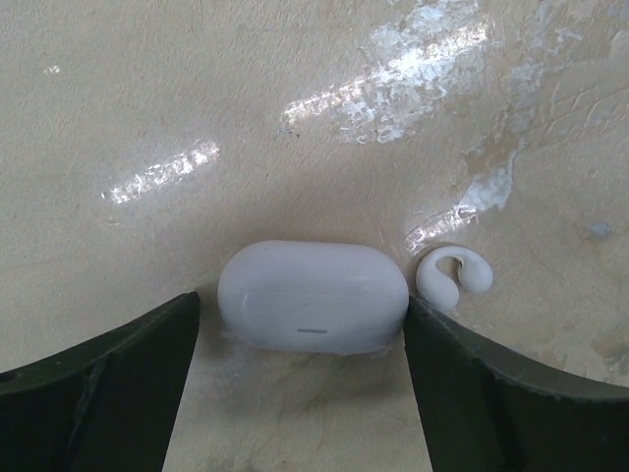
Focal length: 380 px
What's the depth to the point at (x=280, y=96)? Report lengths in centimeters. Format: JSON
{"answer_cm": 13.7}
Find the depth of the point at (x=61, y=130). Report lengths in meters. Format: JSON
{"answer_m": 0.138}
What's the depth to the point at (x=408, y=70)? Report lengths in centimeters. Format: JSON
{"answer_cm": 13.6}
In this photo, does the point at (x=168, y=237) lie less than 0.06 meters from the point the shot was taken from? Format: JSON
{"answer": false}
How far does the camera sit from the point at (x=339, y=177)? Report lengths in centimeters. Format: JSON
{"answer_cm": 14.3}
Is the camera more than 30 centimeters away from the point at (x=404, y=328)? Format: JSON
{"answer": false}
